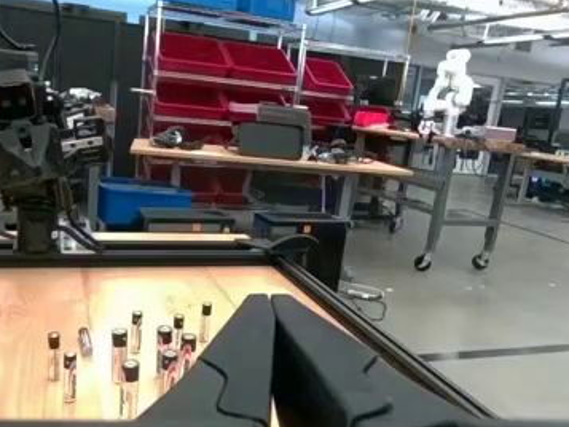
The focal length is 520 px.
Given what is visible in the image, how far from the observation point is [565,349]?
8.352 ft

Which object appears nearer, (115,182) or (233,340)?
(233,340)

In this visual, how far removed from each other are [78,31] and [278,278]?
10.268 feet

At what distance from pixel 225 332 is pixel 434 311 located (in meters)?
2.811

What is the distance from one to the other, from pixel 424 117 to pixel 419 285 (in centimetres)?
103.7

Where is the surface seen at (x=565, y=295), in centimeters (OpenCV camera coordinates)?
(165.8, 49.4, 330.2)

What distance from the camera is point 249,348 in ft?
0.261

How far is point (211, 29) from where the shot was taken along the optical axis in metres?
3.342

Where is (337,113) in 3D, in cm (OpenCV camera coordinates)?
(33.6, -66.2, 355.1)

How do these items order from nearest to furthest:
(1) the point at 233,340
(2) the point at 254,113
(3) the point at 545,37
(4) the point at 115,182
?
(1) the point at 233,340 < (4) the point at 115,182 < (2) the point at 254,113 < (3) the point at 545,37

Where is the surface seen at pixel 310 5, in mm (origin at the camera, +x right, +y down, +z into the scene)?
(199, -1761, 4497)

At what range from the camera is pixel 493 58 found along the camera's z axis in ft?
16.764

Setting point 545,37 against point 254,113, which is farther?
point 545,37

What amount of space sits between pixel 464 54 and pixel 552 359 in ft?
6.022

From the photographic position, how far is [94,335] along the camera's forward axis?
50.4 cm

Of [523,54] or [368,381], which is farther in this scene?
[523,54]

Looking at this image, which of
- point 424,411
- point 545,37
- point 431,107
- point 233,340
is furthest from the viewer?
point 545,37

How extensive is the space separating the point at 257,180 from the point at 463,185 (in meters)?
2.160

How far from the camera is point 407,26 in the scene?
4.811 meters

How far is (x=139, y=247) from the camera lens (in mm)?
750

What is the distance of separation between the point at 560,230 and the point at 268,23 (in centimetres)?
341.4

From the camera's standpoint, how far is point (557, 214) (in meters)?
5.623

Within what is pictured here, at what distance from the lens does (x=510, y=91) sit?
200.21 inches
